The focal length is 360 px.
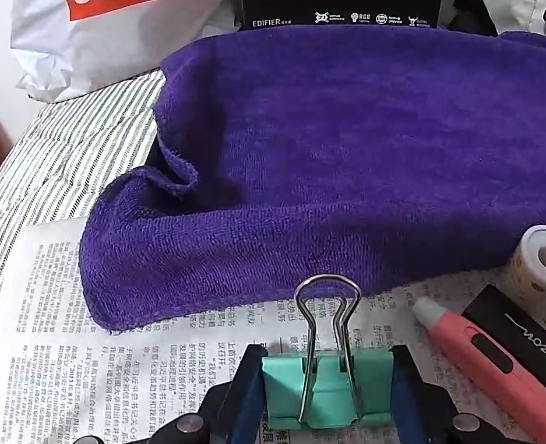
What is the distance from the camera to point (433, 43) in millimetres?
250

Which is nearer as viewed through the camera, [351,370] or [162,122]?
[351,370]

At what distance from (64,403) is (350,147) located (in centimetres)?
18.9

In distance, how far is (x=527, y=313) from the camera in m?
0.11

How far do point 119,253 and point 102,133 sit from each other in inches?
6.75

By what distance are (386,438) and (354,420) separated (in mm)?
15

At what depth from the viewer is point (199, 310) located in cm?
13.8

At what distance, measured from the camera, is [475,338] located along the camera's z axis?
0.338ft

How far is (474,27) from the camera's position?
1.101 ft

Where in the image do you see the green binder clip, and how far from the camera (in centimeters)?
[330, 394], 9.9 centimeters

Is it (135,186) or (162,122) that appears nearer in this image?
(135,186)

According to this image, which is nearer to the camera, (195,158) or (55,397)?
(55,397)

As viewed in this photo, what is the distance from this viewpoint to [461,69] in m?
0.25

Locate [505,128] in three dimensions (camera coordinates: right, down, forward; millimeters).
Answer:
(152, -68, 199)

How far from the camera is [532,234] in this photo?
11.2cm

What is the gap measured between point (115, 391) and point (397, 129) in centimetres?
20.0

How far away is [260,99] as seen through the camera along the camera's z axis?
236 millimetres

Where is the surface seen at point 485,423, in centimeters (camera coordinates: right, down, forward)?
(4.7, 4.5, 6.1)
